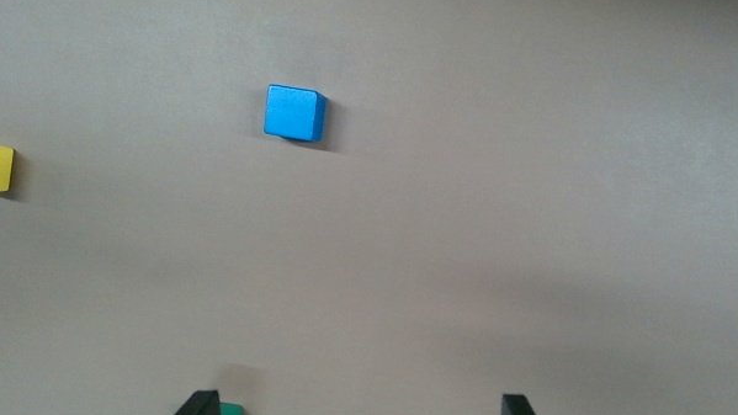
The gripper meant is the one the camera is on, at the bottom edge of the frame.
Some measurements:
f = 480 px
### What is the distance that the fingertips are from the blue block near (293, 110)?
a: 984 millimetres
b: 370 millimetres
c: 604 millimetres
b

